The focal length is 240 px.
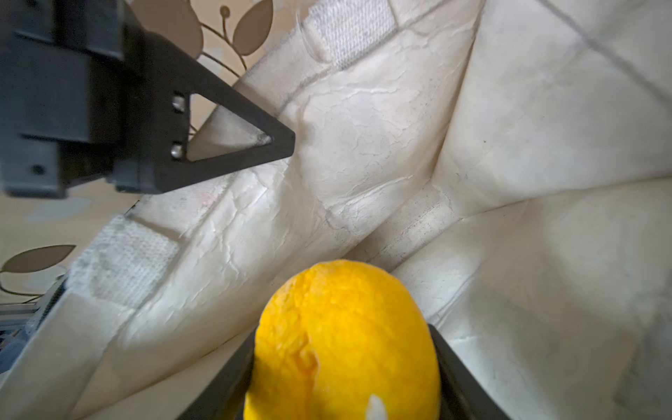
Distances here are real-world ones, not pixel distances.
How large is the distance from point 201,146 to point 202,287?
0.082 metres

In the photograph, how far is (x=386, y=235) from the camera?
0.343m

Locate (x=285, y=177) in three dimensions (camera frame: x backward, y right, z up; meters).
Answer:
(-0.167, -0.041, 0.017)

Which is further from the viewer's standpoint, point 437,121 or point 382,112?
point 437,121

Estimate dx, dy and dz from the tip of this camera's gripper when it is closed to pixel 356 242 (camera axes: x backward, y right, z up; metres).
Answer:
(-0.218, 0.018, 0.003)

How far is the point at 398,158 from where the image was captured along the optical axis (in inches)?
8.12

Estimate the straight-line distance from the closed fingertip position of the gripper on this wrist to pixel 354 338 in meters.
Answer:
0.033

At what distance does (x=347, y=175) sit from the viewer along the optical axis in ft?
0.657

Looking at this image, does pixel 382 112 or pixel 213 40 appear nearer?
pixel 382 112

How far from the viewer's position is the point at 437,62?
0.493 feet

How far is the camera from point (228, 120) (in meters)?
0.139

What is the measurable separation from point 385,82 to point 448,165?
132mm

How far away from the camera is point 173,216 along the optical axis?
0.128 metres

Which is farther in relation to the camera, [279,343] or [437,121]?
[437,121]

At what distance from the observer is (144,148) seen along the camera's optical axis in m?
0.107

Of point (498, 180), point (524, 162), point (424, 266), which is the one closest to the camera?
point (524, 162)

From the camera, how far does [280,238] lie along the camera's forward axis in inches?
7.20

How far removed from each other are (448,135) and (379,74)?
10.5 cm

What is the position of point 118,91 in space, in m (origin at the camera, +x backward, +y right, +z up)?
(-0.101, -0.097, 0.045)

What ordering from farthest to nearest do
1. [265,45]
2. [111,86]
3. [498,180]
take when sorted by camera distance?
[265,45] > [498,180] > [111,86]

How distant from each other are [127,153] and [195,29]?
0.404 metres

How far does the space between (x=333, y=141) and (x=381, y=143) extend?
4.0cm

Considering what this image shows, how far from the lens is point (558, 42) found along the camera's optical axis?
11.1 cm

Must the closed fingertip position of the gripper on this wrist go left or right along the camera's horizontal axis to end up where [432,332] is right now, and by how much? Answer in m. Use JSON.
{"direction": "right", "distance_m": 0.033}

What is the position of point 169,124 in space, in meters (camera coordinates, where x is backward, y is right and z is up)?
(-0.113, -0.084, 0.036)

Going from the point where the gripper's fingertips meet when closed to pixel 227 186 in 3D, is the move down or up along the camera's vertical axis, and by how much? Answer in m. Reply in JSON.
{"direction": "up", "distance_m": 0.060}
